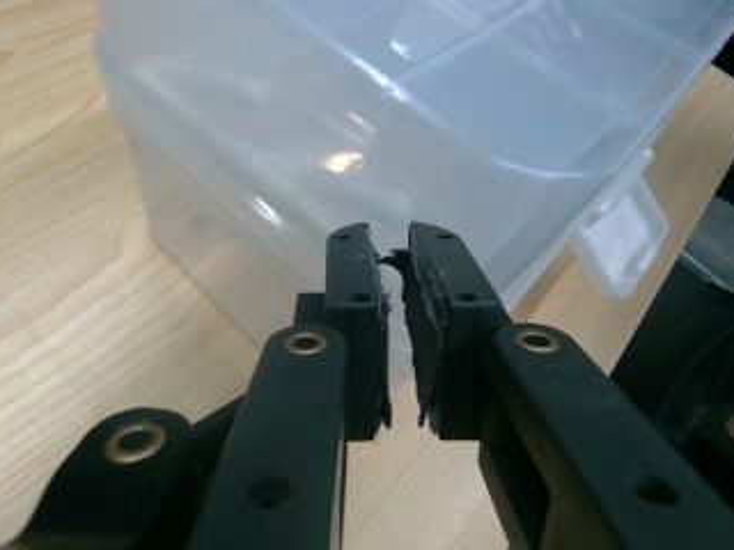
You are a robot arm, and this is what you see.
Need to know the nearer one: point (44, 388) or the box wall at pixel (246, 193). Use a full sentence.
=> Comparing point (44, 388) and the box wall at pixel (246, 193), the smaller distance from the camera belongs to the box wall at pixel (246, 193).
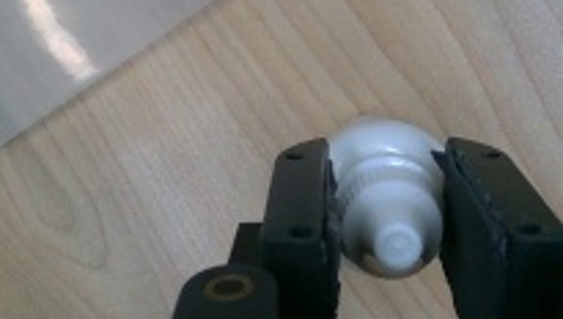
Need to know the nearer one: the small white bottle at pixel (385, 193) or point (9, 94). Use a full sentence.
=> Comparing the small white bottle at pixel (385, 193) and point (9, 94), the smaller distance from the camera belongs to the small white bottle at pixel (385, 193).
